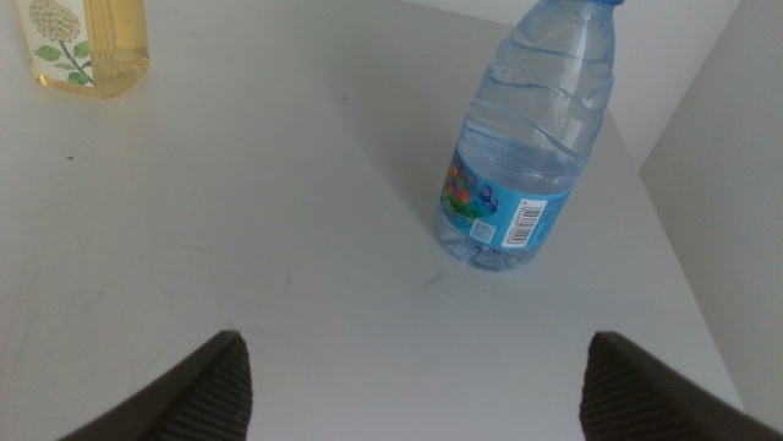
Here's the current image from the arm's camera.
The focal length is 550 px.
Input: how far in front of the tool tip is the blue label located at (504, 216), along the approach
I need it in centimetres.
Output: 15.8 cm in the pointing direction.
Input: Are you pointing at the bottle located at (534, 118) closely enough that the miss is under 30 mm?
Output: no
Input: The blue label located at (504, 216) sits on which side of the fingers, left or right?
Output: Right, as far as I can tell.
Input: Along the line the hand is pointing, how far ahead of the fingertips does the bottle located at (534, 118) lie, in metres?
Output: 0.153 m along the approach axis.
